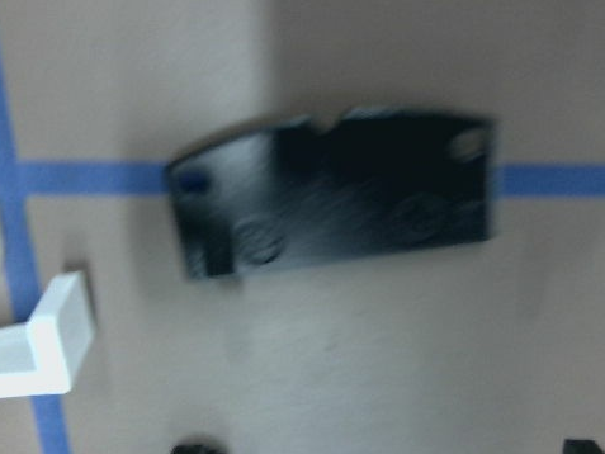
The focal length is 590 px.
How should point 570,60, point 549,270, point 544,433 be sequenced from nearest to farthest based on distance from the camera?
point 570,60 < point 549,270 < point 544,433

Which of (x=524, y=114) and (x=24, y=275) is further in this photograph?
(x=24, y=275)

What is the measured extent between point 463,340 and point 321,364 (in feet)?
0.172

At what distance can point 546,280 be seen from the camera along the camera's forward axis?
0.200 metres

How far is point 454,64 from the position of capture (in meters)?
0.176

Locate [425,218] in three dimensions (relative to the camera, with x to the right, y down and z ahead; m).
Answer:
(0.040, -0.003, 0.188)

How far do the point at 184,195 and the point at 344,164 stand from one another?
50 mm

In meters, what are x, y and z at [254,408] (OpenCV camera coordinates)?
(-0.018, 0.069, 0.223)

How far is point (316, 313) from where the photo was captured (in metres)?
0.208

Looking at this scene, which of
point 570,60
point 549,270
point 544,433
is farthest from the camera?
point 544,433

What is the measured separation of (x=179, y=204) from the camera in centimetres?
18.5

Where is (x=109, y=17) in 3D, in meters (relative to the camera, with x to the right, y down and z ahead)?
(-0.055, -0.060, 0.174)

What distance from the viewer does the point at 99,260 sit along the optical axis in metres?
0.200

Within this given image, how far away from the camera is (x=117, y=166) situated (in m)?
0.189

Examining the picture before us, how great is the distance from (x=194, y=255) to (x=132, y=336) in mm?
45

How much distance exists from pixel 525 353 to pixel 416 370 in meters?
0.040

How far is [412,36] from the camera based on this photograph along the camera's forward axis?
0.174 m

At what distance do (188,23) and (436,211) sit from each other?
0.094 metres

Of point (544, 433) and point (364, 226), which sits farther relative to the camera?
point (544, 433)

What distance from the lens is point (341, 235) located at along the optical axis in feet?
0.620

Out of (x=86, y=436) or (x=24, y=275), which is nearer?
(x=24, y=275)

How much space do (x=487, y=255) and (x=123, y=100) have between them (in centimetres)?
12.7

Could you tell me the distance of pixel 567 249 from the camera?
0.642 ft
